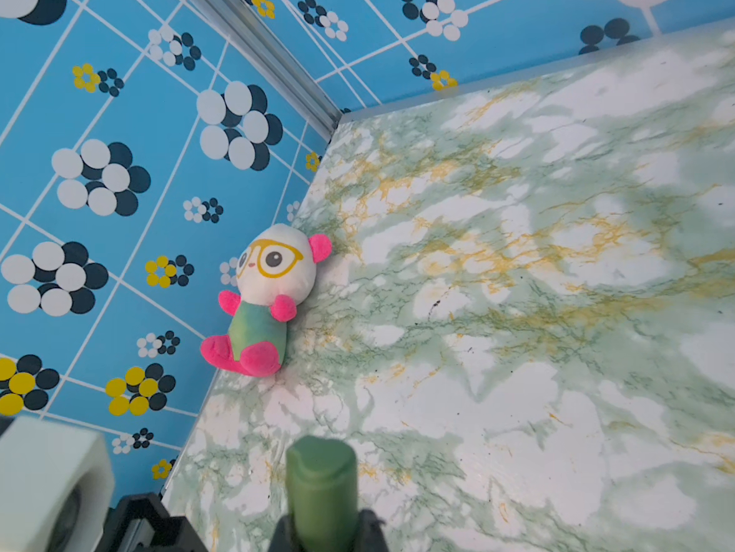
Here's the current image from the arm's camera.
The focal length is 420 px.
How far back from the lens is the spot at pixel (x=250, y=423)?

509 mm.

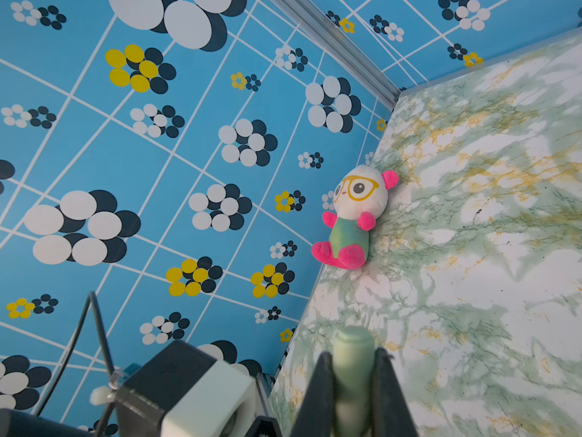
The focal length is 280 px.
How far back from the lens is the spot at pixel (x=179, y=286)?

628 mm.

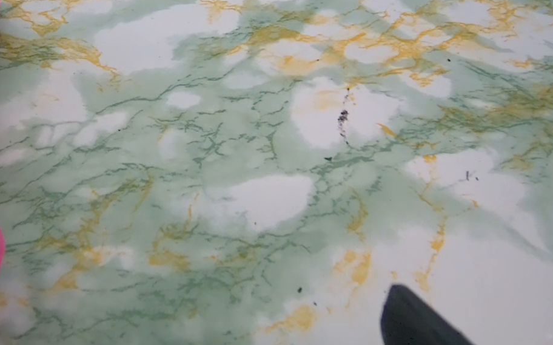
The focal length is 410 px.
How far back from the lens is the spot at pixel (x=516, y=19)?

288 mm.

